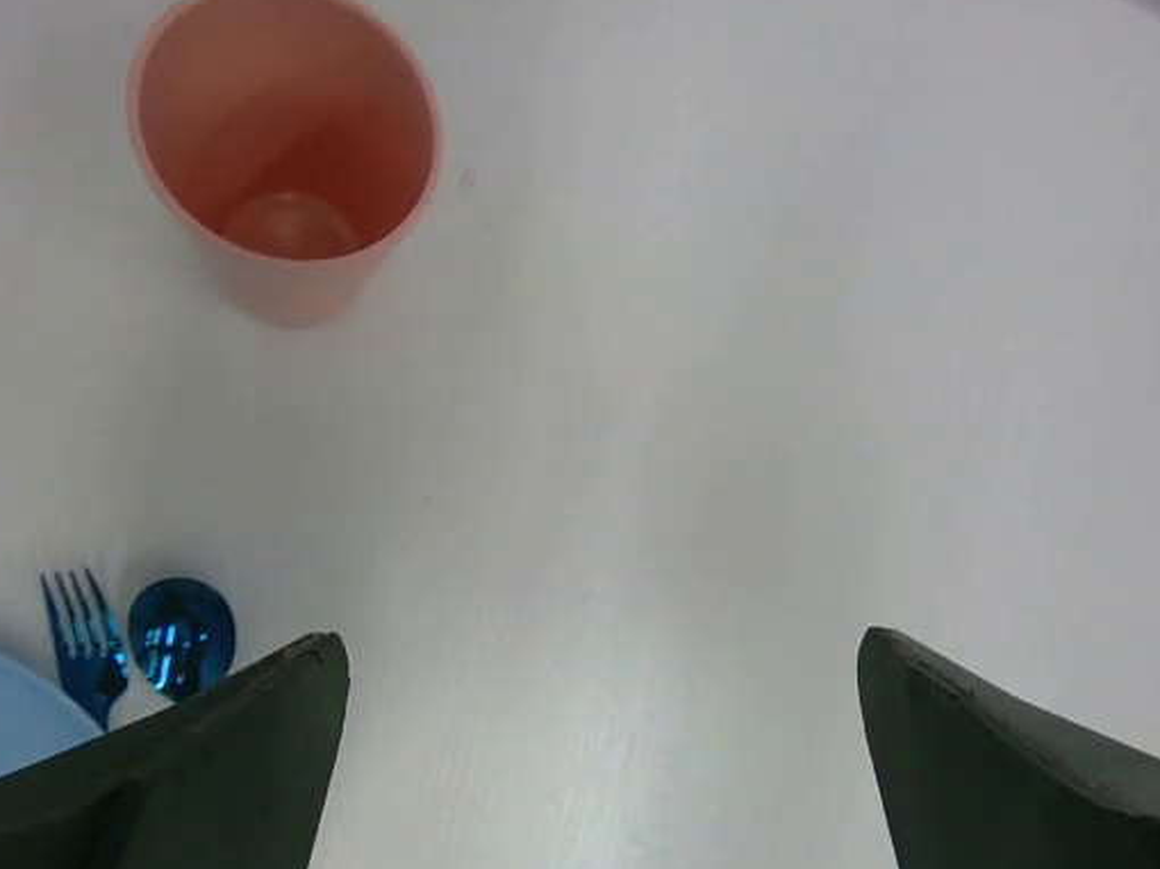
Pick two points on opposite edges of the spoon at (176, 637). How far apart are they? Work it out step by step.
Real span ≈ 4.0 cm
Edge pixels: (134, 661), (229, 608)
Apparent span = √((229 − 134)² + (661 − 608)²) = 109 px
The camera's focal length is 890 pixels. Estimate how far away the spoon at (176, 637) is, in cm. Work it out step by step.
Distance = focal length × real span ÷ apparent span = 890 × 4.0 ÷ 109 = 32.7 cm
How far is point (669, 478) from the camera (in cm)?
43.4
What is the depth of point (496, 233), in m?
0.410
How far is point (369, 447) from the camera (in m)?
0.387
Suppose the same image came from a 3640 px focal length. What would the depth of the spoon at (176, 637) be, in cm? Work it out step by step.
Distance = focal length × real span ÷ apparent span = 3640 × 4.0 ÷ 109 = 133.6 cm
